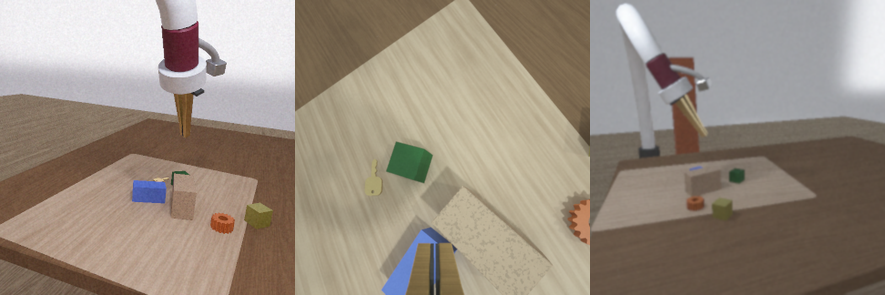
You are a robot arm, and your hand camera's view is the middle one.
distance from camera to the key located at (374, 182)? About 11.9 inches from the camera.
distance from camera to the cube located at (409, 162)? About 10.3 inches from the camera.
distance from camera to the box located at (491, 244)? About 7.9 inches from the camera.
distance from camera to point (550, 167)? About 10.3 inches from the camera.
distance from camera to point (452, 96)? About 12.0 inches from the camera.
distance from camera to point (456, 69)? About 12.3 inches from the camera.
